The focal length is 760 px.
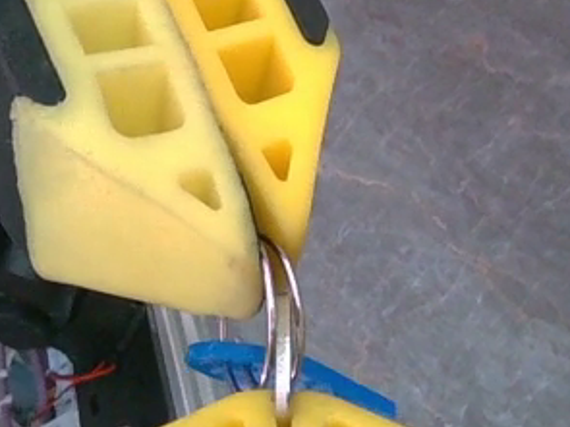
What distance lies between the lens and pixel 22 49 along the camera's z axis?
96 millimetres

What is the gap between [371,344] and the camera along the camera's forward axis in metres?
0.475

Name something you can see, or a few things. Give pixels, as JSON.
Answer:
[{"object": "keyring", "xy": [281, 308]}]

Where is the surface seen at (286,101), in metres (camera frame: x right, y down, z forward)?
(0.000, -0.016, 0.110)

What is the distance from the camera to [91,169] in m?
0.095

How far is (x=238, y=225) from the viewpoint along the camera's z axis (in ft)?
0.324

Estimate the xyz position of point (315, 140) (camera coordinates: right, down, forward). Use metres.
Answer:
(0.004, -0.011, 0.109)

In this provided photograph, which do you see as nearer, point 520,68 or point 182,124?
point 182,124

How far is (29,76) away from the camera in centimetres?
9.5

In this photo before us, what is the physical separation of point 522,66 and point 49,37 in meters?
0.474

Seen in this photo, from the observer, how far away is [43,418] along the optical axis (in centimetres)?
56.7

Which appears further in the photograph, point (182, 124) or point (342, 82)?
point (342, 82)

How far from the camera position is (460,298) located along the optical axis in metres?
0.463

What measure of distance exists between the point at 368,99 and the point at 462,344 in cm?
21.0

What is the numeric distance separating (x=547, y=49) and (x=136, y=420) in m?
0.381

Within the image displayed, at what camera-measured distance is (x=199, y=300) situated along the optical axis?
10.7cm

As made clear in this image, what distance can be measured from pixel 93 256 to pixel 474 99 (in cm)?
45.9

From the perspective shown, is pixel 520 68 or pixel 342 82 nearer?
pixel 520 68
